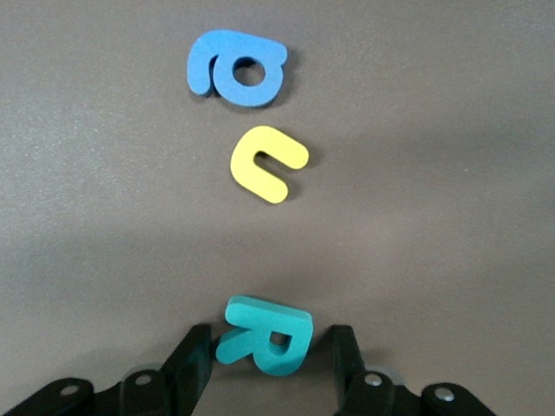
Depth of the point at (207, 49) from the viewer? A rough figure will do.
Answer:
13 centimeters
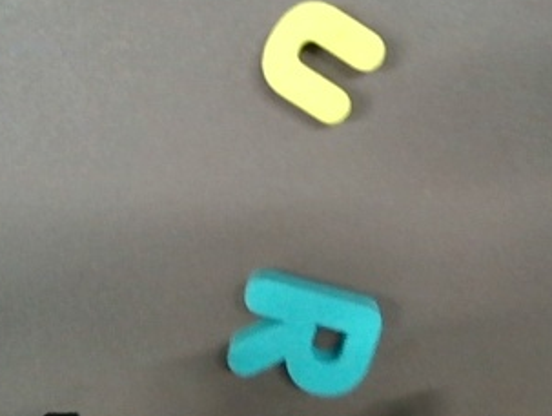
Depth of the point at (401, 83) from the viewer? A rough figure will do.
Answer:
16 centimeters
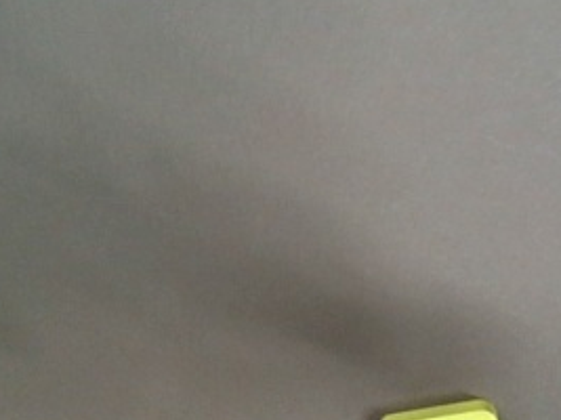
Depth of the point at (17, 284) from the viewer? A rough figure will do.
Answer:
23 centimeters
